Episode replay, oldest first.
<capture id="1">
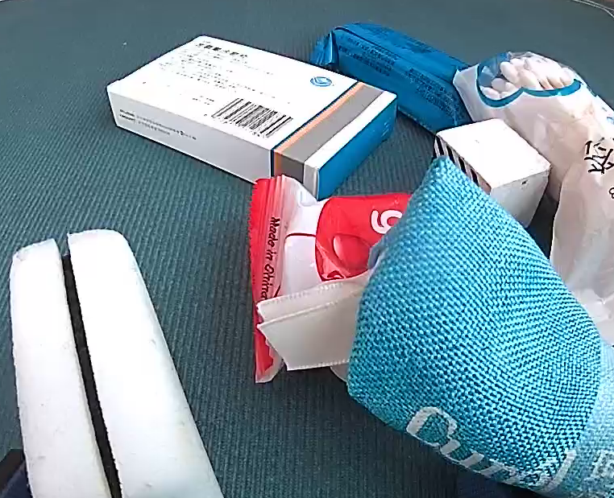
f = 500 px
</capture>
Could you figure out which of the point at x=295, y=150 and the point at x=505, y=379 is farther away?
My answer is the point at x=295, y=150.
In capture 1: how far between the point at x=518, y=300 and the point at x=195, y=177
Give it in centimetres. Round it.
Close to 13 centimeters.
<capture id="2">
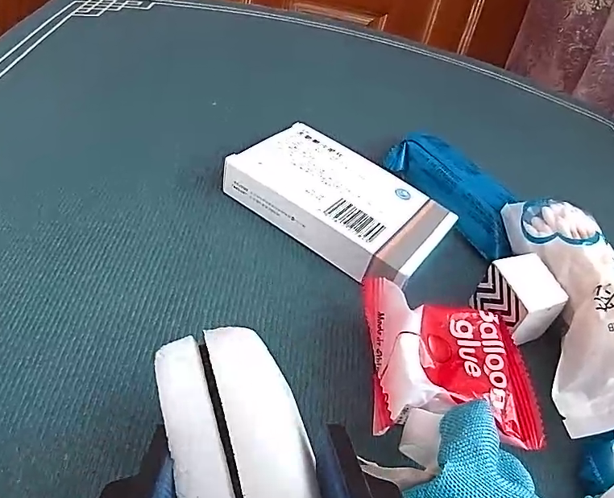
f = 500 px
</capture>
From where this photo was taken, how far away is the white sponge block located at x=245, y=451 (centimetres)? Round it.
10 centimeters from the camera.
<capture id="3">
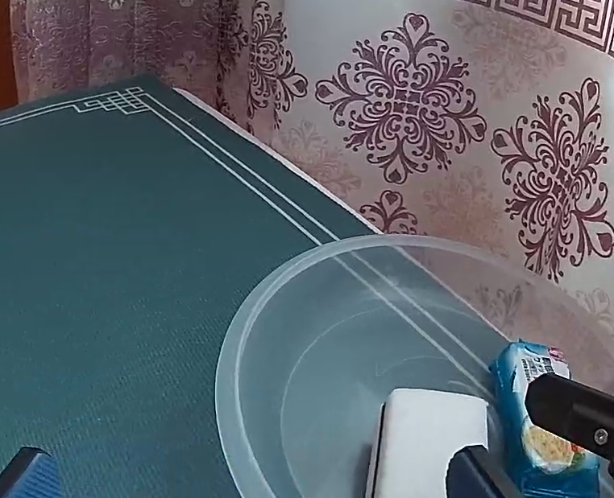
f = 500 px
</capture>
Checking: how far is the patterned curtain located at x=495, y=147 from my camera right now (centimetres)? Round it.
35 centimeters from the camera.
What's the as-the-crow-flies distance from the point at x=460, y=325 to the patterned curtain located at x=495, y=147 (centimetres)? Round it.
Roughly 15 centimeters in a straight line.
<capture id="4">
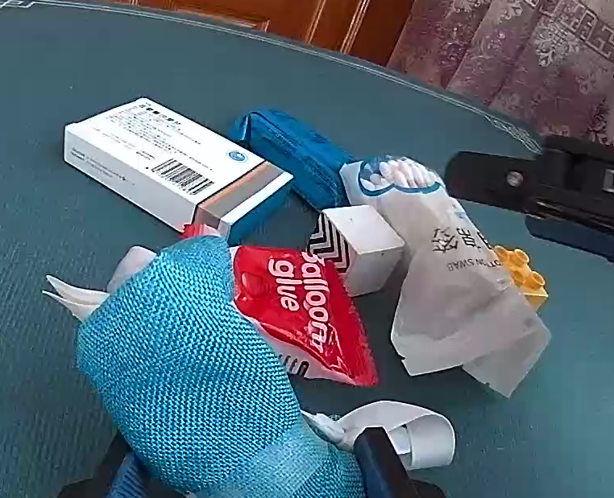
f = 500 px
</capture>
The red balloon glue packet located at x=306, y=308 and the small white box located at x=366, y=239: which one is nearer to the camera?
The red balloon glue packet is closest.
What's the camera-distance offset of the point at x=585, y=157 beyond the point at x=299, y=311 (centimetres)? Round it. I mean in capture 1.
by 4 centimeters
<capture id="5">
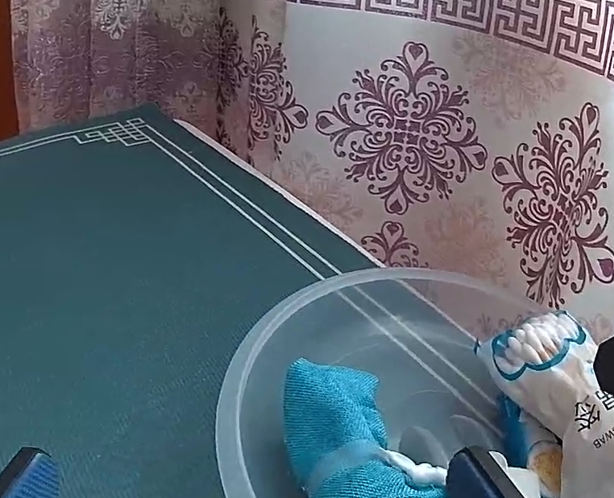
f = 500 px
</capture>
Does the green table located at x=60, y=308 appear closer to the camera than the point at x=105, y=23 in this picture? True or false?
True.
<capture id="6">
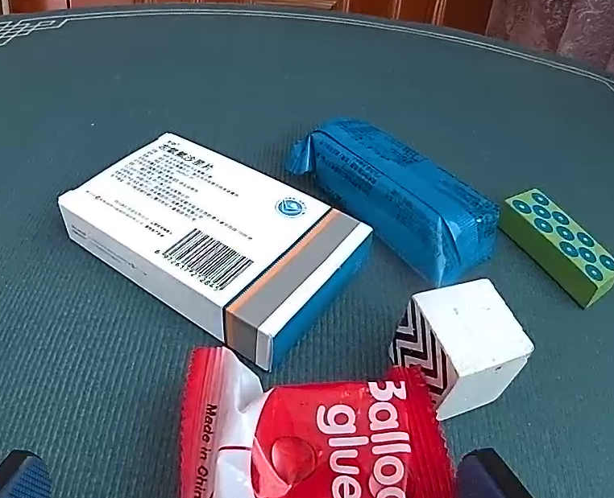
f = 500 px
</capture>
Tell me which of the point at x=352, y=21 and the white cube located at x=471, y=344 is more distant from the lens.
That would be the point at x=352, y=21.
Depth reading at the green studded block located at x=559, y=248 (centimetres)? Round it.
It's about 20 centimeters away.
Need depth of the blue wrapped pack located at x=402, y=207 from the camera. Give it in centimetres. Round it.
It's roughly 19 centimeters from the lens.
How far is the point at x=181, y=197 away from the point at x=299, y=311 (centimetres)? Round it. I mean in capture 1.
About 9 centimeters, straight-line.
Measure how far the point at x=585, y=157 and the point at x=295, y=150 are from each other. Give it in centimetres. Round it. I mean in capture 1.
Straight line: 9 centimeters.
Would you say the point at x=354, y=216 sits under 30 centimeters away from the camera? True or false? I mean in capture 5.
False.
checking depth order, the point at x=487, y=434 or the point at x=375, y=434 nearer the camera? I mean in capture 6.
The point at x=375, y=434 is nearer the lens.
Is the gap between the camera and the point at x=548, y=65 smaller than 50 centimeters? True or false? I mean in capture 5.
True.
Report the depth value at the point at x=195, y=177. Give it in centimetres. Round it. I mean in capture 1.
18 centimeters, roughly.
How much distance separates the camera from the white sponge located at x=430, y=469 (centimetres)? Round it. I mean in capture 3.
Looks like 17 centimeters.
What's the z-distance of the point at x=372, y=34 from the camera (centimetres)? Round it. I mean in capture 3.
Approximately 36 centimeters.
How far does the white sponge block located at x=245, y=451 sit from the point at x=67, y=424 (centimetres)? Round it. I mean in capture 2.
Around 8 centimeters.
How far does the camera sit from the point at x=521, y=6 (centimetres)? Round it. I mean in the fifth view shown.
The point at x=521, y=6 sits about 30 centimeters away.
